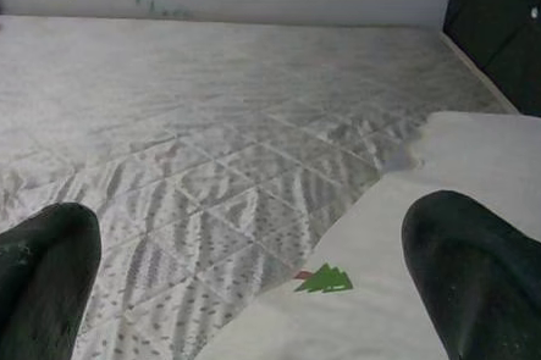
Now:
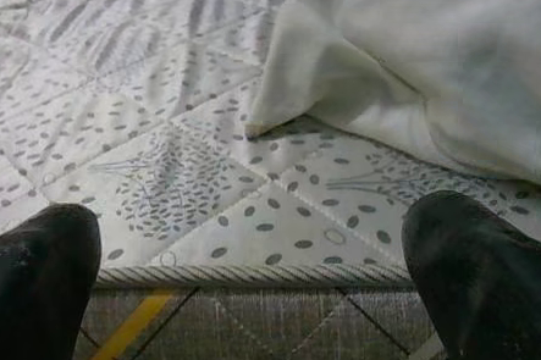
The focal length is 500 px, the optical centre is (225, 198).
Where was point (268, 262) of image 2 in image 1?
out of view
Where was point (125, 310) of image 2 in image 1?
out of view
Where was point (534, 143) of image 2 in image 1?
out of view
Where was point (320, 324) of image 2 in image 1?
out of view
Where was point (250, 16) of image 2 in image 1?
[178, 284]
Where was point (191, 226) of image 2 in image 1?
out of view
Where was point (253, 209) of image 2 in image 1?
out of view
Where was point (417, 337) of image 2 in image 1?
out of view
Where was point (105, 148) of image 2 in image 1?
out of view
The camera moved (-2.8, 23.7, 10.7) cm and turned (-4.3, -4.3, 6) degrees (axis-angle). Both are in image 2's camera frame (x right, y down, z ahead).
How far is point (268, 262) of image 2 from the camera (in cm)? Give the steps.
Same point in image 1: out of view, so can't triangulate
Estimated depth ≈ 24.1 cm
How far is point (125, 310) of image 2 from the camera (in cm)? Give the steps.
Same point in image 1: out of view, so can't triangulate
Estimated depth ≈ 24.5 cm
